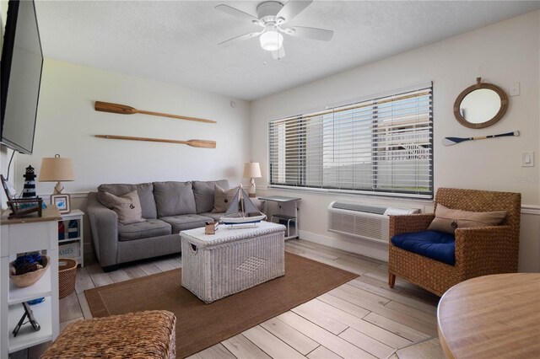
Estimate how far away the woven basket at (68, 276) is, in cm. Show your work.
Edges: (67, 258), (67, 296)
Actual span ~ 32.8 cm
Span in pixels = 296 - 258 = 38 px
Focal length ~ 270 px
Depth = focal length * actual span / span in pixels = 270 * 32.8 / 38 = 233.1 cm
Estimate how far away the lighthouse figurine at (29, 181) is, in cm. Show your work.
Edges: (28, 165), (29, 198)
Actual span ~ 30.1 cm
Span in pixels = sqrt((29 - 28)**2 + (198 - 165)**2) = 33 px
Depth = focal length * actual span / span in pixels = 270 * 30.1 / 33 = 246.3 cm
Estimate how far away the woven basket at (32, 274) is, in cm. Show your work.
Edges: (9, 275), (49, 265)
Actual span ~ 22.5 cm
Span in pixels = sqrt((49 - 9)**2 + (275 - 265)**2) = 41 px
Depth = focal length * actual span / span in pixels = 270 * 22.5 / 41 = 148.2 cm
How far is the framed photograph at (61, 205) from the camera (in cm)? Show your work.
Edges: (50, 203), (70, 203)
Actual span ~ 22.8 cm
Span in pixels = 70 - 50 = 20 px
Depth = focal length * actual span / span in pixels = 270 * 22.8 / 20 = 307.8 cm
